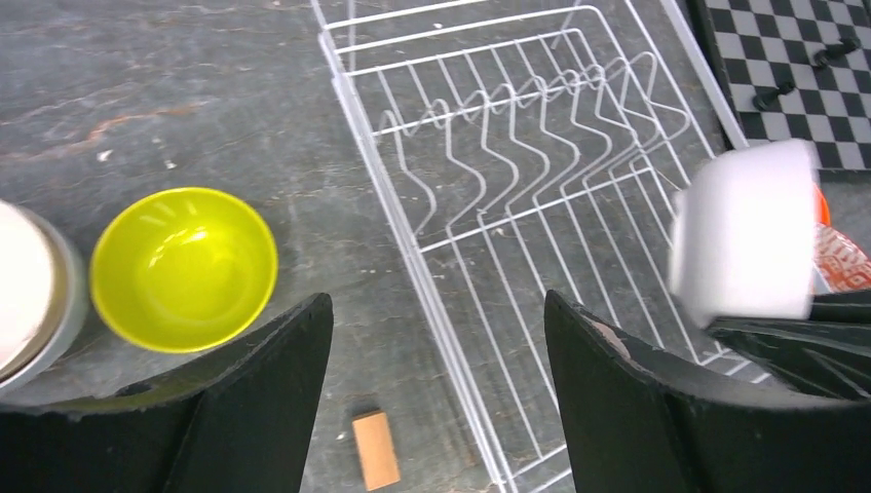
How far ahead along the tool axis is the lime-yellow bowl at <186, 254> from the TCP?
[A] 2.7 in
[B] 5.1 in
B
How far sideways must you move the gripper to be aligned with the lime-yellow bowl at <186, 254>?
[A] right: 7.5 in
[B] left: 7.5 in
B
